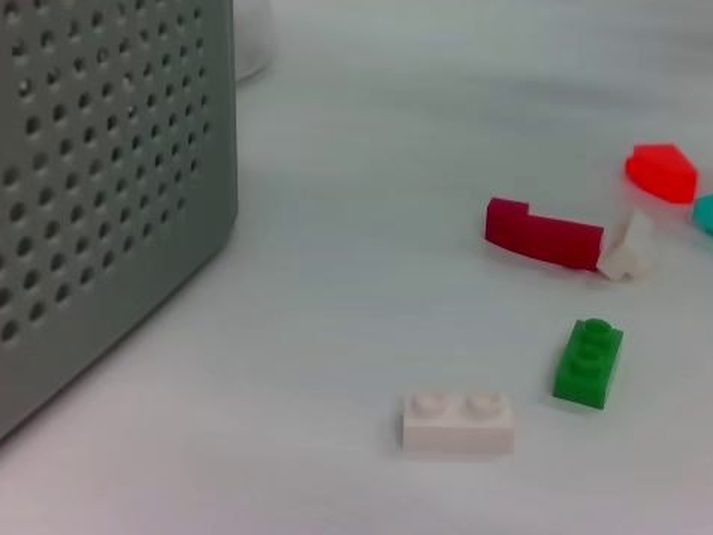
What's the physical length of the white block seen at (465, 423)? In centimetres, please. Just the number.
3.1

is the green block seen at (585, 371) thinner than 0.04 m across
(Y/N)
Y

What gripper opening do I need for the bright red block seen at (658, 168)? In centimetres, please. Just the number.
3.3

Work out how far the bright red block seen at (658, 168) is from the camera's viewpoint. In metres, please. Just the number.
0.411

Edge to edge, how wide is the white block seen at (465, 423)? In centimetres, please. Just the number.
1.7

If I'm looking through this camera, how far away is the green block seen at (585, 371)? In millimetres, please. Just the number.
280

